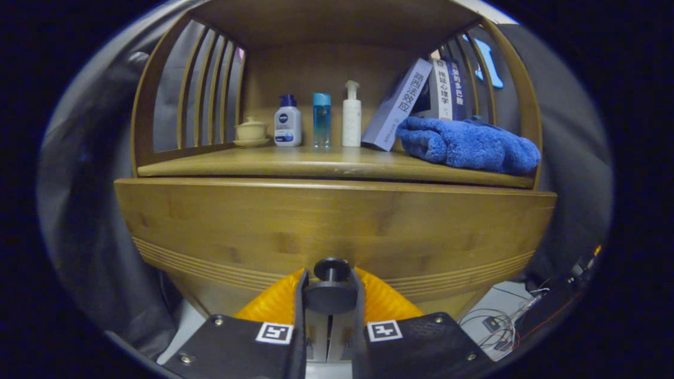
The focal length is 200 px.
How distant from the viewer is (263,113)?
0.475 meters

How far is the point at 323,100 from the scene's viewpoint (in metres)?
0.398

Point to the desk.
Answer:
(325, 163)

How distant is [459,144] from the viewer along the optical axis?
0.582 feet

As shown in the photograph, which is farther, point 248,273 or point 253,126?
point 253,126

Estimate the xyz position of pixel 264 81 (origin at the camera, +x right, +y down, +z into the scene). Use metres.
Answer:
(-0.199, -0.352, 0.449)

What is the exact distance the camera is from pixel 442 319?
6.2cm

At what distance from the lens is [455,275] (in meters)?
0.153

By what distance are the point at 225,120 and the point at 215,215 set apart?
1.224ft

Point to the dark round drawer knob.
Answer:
(331, 270)

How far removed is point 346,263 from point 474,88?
17.01 inches

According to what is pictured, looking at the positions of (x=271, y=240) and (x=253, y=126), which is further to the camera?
(x=253, y=126)

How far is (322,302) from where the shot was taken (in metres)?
0.106

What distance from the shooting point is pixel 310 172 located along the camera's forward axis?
0.143 m

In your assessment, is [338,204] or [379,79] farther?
[379,79]

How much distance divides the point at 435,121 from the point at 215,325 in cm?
28.0

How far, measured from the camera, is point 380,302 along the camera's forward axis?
3.71 inches

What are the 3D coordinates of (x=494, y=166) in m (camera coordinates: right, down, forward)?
(0.183, -0.034, 0.174)

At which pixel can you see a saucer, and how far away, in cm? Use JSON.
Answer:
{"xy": [252, 142], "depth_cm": 40.9}

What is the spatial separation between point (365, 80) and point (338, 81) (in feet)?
0.236
